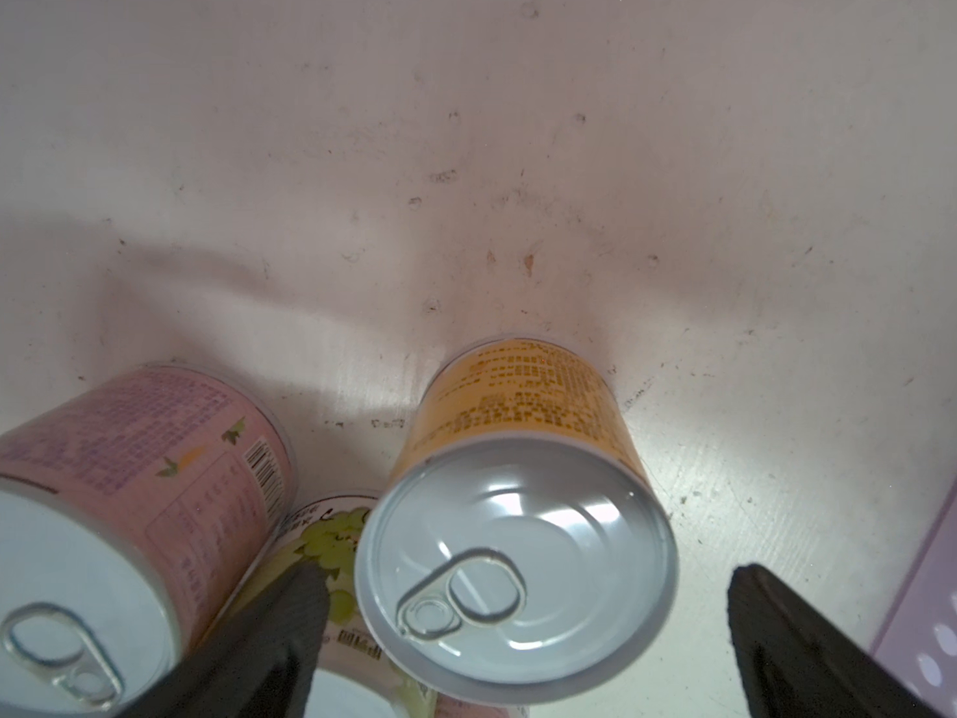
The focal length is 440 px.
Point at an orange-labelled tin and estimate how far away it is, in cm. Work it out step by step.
Location: (517, 559)
Edges: (357, 594), (644, 469)
Size in pixels = √((644 − 357)² + (594 − 469)²) = 313 px
Physical size ≈ 7.2 cm
Distance from the camera = focal length × physical size / size in pixels = 440 × 7.2 / 313 = 10.1 cm
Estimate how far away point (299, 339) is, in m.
0.147
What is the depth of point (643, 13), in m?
0.119
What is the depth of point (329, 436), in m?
0.158
